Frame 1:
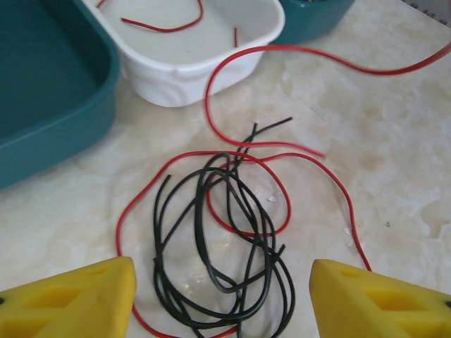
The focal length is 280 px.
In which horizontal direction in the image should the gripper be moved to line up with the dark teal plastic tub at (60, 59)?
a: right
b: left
b: left
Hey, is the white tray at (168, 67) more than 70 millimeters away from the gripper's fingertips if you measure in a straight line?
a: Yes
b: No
a: Yes
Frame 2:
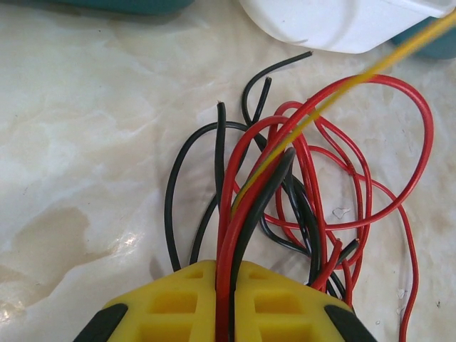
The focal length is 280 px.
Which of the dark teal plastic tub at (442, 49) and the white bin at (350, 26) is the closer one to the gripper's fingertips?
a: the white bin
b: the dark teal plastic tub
a: the white bin
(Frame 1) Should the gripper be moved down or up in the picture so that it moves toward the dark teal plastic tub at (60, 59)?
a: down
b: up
b: up
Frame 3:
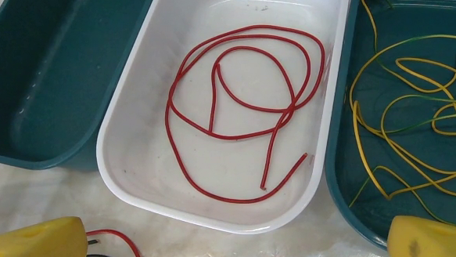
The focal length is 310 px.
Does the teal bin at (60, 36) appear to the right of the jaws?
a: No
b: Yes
a: No
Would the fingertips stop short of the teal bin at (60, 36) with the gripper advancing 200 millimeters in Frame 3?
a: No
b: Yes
b: Yes
